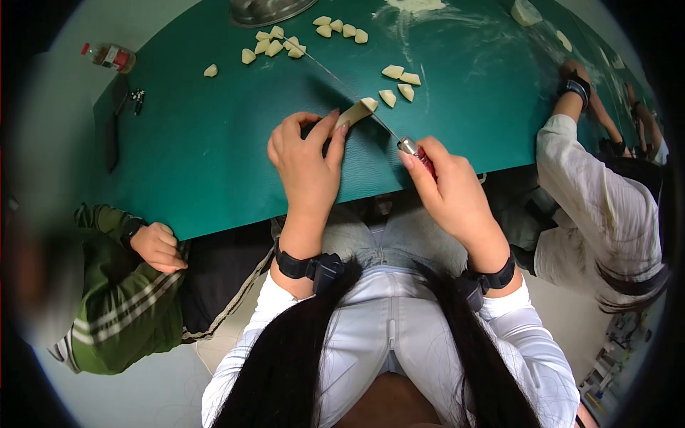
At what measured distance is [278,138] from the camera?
10.05 inches

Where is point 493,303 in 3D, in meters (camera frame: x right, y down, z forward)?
(0.215, 0.126, 0.238)

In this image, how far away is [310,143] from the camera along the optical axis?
0.244 m

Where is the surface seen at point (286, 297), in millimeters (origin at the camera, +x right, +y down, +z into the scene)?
(-82, 124, 303)

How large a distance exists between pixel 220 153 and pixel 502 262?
0.431m

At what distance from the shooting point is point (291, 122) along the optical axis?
0.245 metres

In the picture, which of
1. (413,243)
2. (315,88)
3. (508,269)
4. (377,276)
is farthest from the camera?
(413,243)

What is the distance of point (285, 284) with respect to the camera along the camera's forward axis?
0.305m

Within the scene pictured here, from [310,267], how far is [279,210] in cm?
9.6

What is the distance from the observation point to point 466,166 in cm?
20.1

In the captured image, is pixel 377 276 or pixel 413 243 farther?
pixel 413 243

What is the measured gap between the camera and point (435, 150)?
207 mm

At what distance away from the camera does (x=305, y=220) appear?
0.266 metres

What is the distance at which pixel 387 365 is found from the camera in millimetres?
168

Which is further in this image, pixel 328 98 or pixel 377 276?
pixel 377 276

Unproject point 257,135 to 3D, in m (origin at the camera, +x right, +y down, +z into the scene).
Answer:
(-0.127, -0.119, 0.302)

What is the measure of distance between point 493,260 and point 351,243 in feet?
0.962

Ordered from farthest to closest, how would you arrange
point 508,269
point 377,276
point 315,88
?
point 377,276 > point 315,88 > point 508,269

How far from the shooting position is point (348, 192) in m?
0.303

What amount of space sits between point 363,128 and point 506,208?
450 millimetres

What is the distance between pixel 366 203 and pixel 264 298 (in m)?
0.402

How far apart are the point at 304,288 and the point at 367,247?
0.204 m
